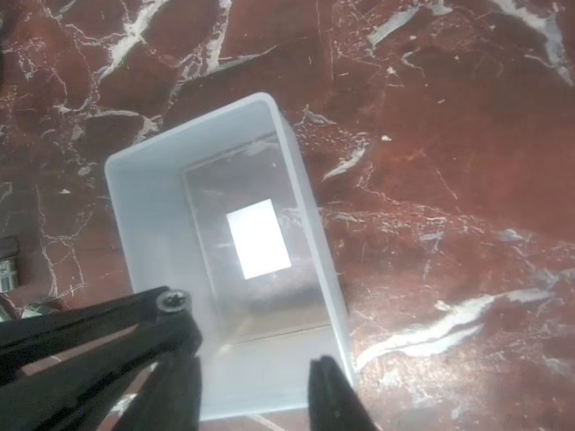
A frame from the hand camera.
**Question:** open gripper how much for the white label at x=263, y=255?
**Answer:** About 35 millimetres

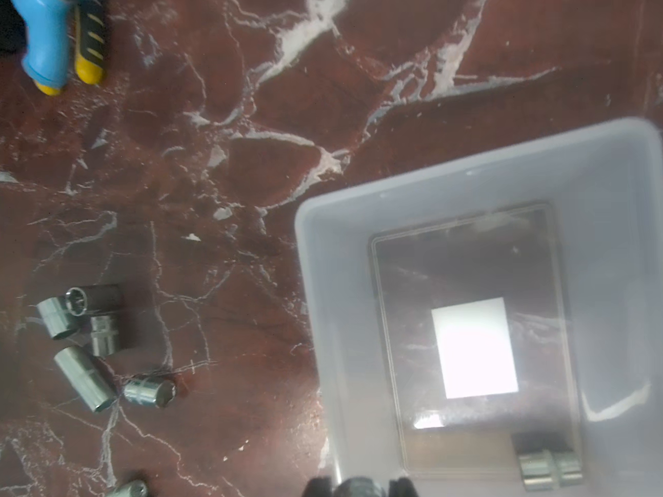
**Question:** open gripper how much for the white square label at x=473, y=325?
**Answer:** About 36 millimetres

